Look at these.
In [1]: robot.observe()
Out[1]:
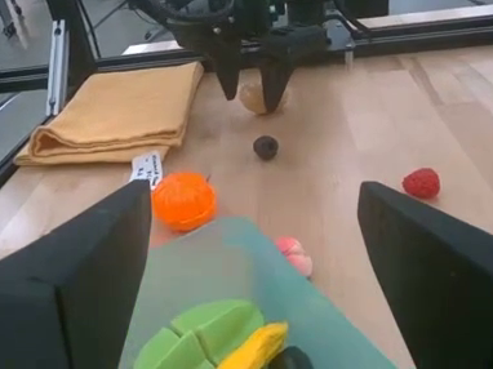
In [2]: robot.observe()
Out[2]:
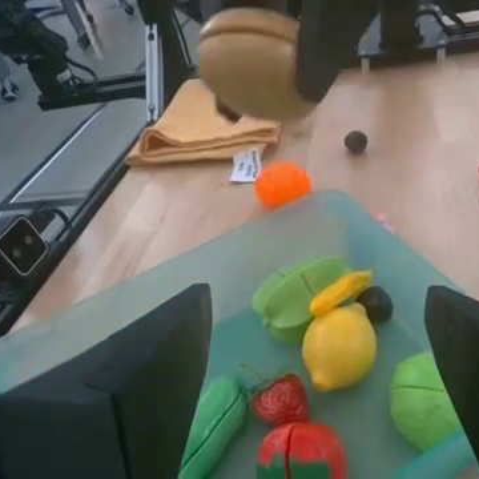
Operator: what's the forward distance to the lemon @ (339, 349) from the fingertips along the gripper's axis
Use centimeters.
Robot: 11.1
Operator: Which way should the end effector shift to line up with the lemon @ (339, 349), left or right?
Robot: right
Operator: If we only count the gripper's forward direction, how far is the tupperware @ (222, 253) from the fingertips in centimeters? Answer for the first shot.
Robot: 15.9
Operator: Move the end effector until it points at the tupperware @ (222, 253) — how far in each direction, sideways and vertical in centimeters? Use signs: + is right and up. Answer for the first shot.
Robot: -1.0, -13.5
